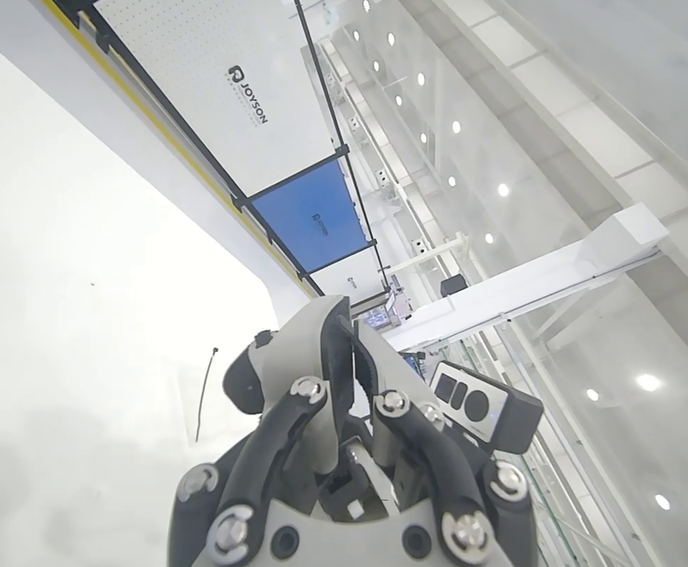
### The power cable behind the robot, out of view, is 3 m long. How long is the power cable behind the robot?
The power cable behind the robot is 3 m long.

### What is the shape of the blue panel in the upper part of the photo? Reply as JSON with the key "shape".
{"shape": "rectangular"}

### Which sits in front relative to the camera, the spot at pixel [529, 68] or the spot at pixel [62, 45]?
the spot at pixel [62, 45]

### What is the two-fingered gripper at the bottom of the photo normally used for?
Grasping and holding objects

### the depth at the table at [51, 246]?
27.5 centimetres

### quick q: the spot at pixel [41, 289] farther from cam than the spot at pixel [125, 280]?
no

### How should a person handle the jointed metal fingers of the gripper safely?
Keep fingers clear of the joints

